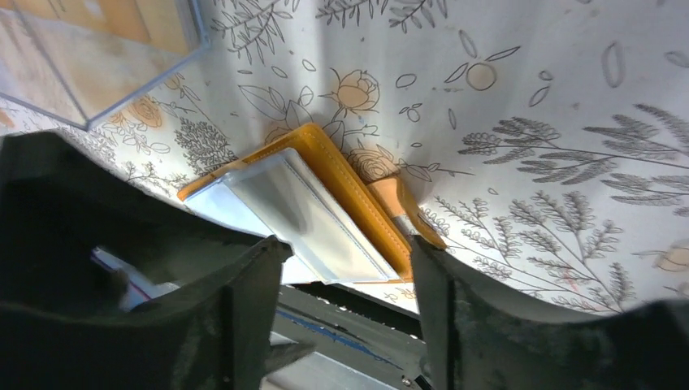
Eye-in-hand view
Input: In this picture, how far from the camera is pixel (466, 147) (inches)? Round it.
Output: Approximately 5 in.
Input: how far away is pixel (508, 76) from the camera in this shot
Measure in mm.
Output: Approximately 110 mm.
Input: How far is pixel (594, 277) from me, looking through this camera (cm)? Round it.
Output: Approximately 15 cm.
